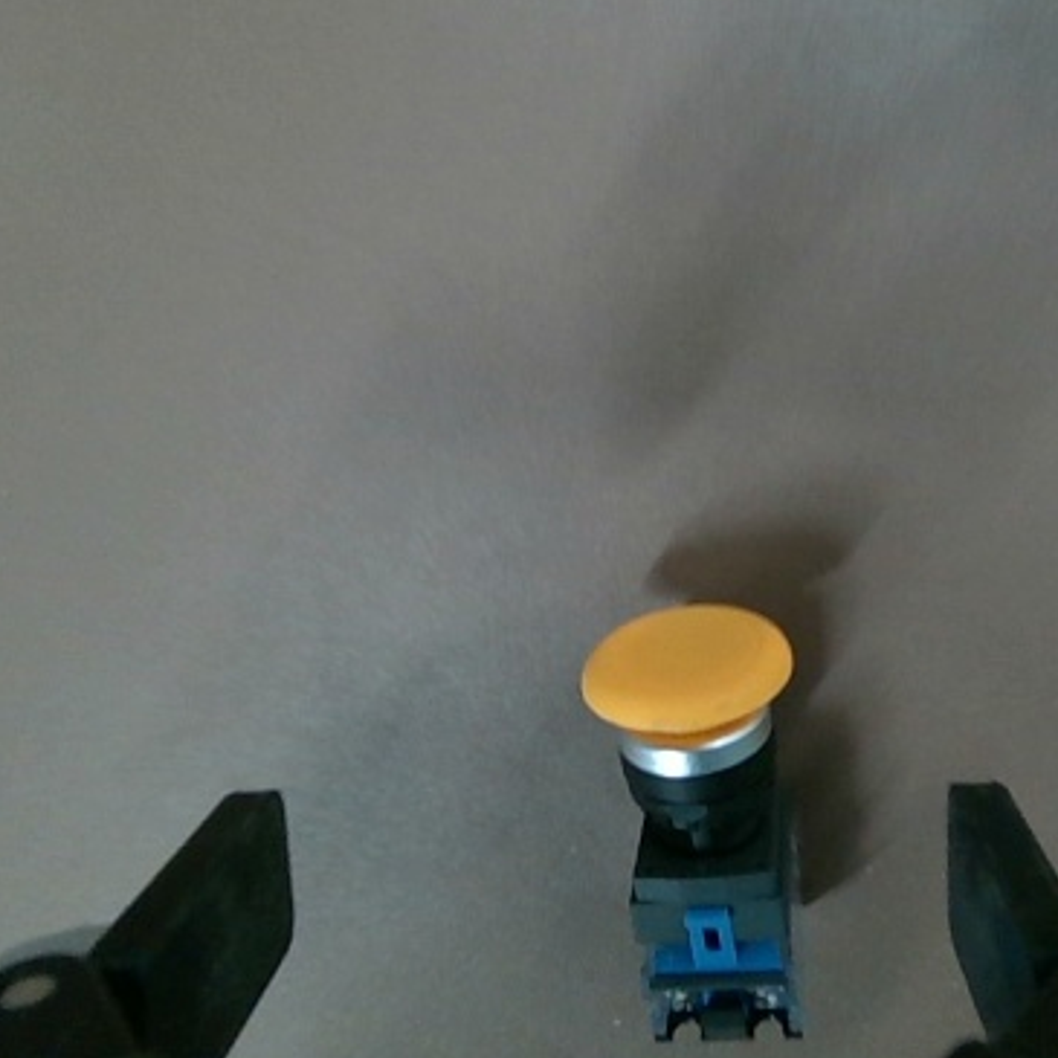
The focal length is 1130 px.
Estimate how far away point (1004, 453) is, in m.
0.211
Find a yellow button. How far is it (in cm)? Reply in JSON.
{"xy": [682, 671], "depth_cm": 19.6}
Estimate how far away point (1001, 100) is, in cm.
19.7
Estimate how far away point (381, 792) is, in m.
0.242
